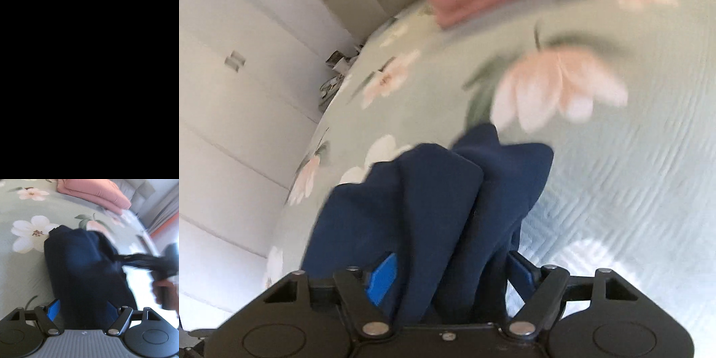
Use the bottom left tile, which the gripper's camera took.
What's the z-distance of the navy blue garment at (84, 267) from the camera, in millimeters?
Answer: That's 199 mm.
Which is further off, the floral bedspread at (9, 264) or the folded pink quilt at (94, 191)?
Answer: The folded pink quilt is further.
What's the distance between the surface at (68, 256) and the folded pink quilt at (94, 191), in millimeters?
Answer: Roughly 669 mm in a straight line.
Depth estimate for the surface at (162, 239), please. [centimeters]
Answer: Close to 145 cm.
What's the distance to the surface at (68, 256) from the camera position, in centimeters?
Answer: The depth is 20 cm.
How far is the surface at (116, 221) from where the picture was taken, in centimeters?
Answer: That's 74 cm.
